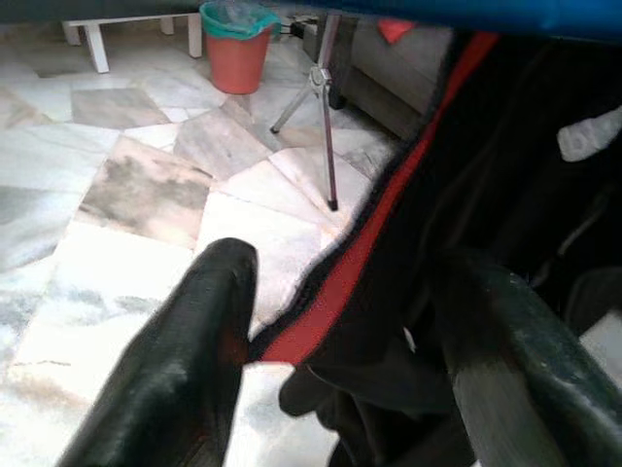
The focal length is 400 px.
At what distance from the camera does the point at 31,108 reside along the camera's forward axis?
118.4cm

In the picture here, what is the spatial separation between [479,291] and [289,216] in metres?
1.022

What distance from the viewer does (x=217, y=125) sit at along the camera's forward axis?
4.296ft

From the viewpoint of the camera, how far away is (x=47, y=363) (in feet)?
2.348

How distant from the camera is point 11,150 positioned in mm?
1049

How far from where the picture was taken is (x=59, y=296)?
0.804m

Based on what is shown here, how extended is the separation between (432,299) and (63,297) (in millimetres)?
910

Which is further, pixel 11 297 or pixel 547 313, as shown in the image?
pixel 11 297

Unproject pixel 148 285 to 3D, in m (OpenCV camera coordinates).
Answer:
(-0.374, 0.118, 0.859)

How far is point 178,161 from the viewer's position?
3.770ft

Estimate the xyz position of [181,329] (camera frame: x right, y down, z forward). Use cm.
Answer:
(-2.2, 1.5, 6.2)

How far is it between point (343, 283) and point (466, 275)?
26 millimetres

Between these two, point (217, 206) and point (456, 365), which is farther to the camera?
point (217, 206)

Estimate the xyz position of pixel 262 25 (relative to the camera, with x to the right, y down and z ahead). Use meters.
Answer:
(-0.179, -0.680, 1.277)

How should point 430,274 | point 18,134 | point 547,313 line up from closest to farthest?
point 547,313, point 430,274, point 18,134

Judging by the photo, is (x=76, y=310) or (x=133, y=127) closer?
(x=76, y=310)

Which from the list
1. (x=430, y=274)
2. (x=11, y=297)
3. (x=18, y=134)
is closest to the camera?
(x=430, y=274)

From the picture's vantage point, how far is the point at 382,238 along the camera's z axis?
0.286 ft

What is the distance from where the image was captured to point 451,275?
8.5cm

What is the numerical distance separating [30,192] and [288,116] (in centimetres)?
74.4

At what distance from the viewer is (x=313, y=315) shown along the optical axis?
8.7cm

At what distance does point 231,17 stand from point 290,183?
2.048 feet

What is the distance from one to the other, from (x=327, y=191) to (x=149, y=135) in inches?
22.85
